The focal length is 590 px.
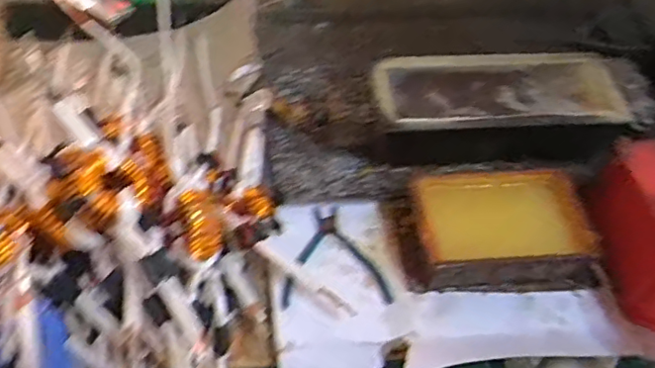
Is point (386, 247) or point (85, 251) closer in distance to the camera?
point (85, 251)

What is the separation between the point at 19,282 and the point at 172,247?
0.169 m

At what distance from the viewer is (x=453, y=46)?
4.226 feet

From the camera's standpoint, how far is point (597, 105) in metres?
0.818

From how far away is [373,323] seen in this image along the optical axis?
67.2 cm

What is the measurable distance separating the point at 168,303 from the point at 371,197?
31.7 centimetres

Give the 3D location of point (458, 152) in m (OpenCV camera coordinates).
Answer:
(0.181, -0.043, 0.815)

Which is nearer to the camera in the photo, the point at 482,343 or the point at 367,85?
the point at 482,343

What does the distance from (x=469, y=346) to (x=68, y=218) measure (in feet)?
1.471

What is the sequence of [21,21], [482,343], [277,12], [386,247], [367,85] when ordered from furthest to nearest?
[277,12]
[21,21]
[367,85]
[386,247]
[482,343]

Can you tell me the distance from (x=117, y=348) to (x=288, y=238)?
225 mm

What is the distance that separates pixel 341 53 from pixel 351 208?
35.0 centimetres

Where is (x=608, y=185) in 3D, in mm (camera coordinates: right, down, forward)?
(338, 2, 709)

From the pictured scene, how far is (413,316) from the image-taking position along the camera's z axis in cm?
68.3

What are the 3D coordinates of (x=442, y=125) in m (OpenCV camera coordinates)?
(0.150, -0.077, 0.770)

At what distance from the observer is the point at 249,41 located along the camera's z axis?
2.871 ft

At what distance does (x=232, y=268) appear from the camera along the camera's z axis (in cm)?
66.5

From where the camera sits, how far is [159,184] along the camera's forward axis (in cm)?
68.8

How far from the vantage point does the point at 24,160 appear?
65.0 cm

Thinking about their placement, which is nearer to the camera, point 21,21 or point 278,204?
point 278,204

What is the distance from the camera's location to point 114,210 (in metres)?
0.574

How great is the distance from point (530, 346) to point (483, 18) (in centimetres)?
70.4

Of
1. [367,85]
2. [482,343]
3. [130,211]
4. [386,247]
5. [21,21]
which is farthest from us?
[21,21]
